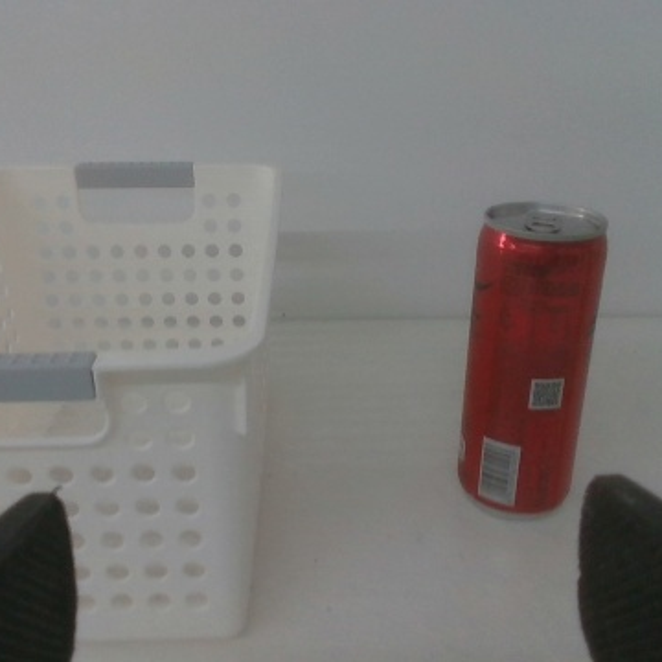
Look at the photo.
If the robot turned its wrist camera as little as possible so that the red can located at (534, 359) just slipped out of view, would it turn left or right?
[A] right [B] left

B

After an up-down flip of the picture, where would the red can located at (534, 359) sit relative to the white perforated dustbin located at (24, 396): left or right?
[A] right [B] left

A

To keep the white perforated dustbin located at (24, 396) in the shot while discarding one half, right or left, which half goes?
[A] right [B] left

A

